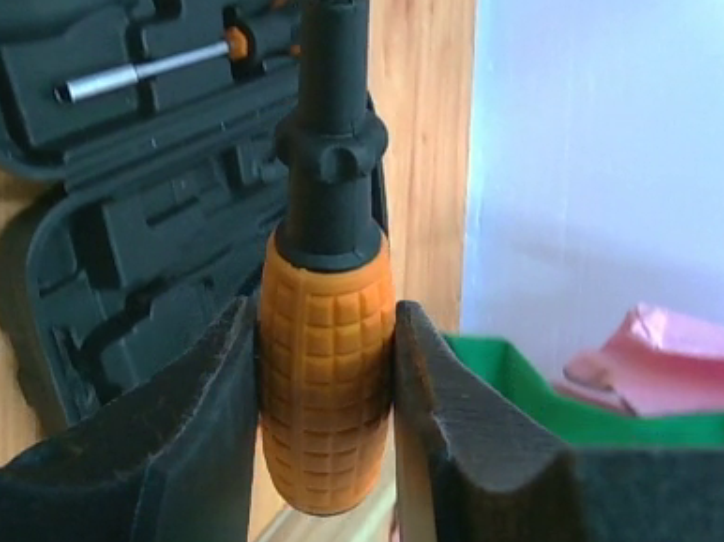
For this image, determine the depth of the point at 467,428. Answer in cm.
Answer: Looks like 8.4 cm.
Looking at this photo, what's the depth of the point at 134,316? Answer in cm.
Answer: Approximately 30.8 cm.
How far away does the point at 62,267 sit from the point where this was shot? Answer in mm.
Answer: Approximately 292 mm.
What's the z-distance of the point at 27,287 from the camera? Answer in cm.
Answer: I'd estimate 24.8 cm.
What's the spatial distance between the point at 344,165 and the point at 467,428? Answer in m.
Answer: Close to 0.044 m.
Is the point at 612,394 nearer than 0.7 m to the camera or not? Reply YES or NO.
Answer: YES
